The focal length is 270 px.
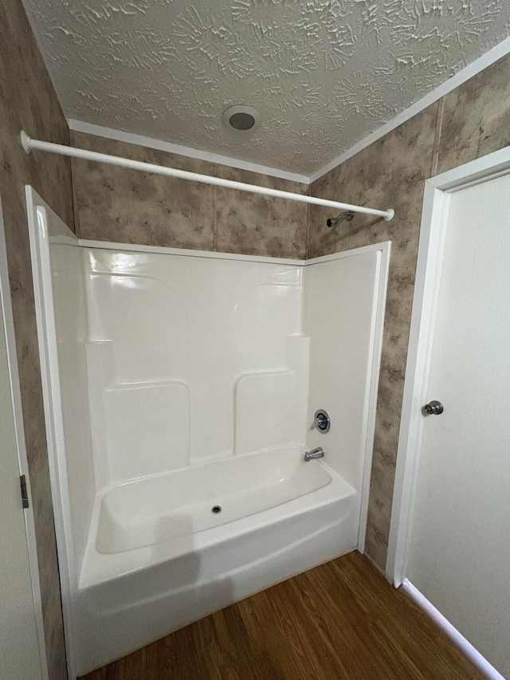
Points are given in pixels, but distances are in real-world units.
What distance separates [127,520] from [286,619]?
1.00 metres

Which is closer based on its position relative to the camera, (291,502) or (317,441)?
(291,502)

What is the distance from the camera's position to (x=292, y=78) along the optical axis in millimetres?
1090

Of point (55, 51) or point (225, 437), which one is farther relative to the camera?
point (225, 437)

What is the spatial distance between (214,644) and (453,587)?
1.10 metres

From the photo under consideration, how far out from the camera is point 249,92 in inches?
45.7

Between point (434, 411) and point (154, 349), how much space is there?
5.08 feet

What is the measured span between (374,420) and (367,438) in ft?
0.40

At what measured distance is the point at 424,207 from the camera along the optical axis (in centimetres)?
120

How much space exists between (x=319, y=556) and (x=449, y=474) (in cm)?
86

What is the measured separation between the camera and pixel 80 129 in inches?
55.0

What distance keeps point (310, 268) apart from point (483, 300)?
3.55 ft

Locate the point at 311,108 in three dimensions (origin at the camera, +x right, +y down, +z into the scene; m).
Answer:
(0.26, -1.09, 1.25)

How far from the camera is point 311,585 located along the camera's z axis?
4.64ft

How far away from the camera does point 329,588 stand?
4.58 feet

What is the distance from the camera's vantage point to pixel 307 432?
80.7 inches

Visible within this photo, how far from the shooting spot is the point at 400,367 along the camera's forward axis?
1340 mm

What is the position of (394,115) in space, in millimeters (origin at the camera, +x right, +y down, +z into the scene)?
(681, -1100, 1304)

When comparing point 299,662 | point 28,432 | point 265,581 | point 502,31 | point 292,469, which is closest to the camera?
point 28,432

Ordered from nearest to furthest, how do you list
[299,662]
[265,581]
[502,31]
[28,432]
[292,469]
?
[28,432], [502,31], [299,662], [265,581], [292,469]

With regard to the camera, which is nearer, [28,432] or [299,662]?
[28,432]

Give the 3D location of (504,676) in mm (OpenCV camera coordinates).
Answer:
(976, 1314, 1040)

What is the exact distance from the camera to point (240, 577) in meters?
1.30
